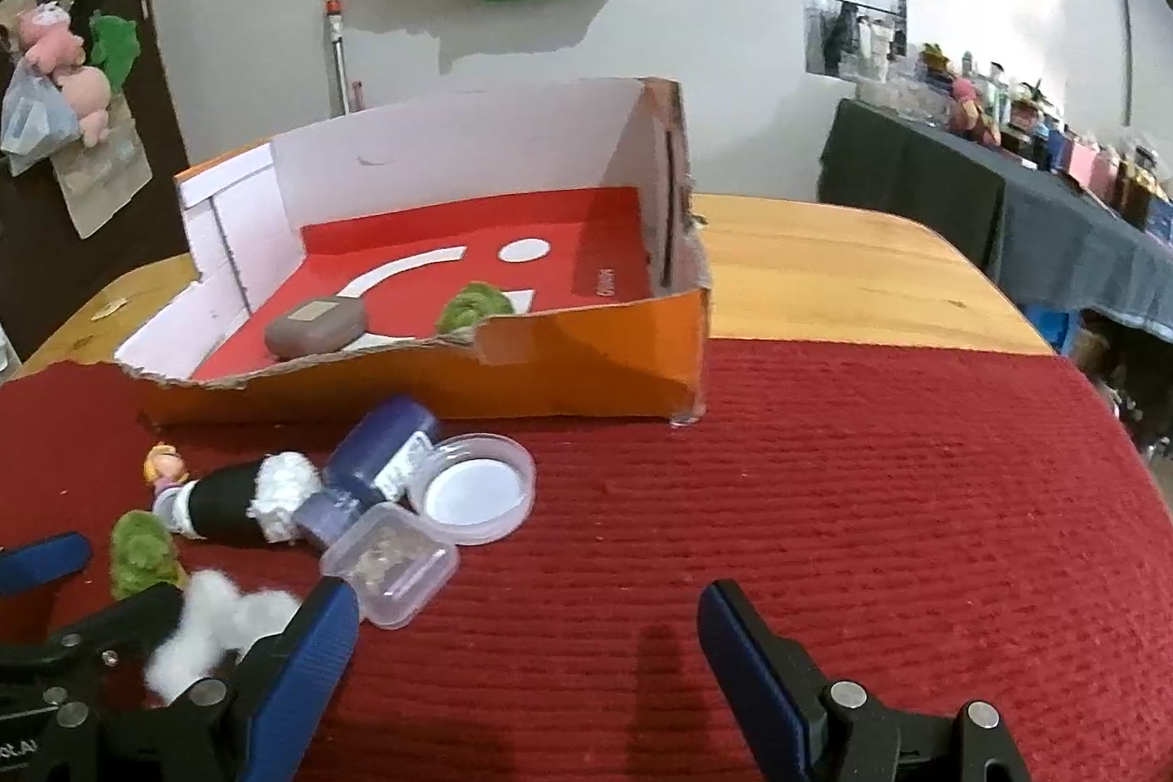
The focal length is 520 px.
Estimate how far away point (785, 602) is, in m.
0.132
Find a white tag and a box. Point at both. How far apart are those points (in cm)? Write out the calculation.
White tag: pixel (399, 469), depth: about 16.7 cm
Box: pixel (606, 332), depth: about 15.7 cm
Difference in the image plane: about 7.8 cm
Depth difference = 16.7 - 15.7 = 1.0 cm
Straight-line distance = sqrt(difference in the image plane^2 + depth difference^2) = sqrt(7.8^2 + 1.0^2) = 7.9 cm
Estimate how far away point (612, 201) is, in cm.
31.8
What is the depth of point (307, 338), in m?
0.235
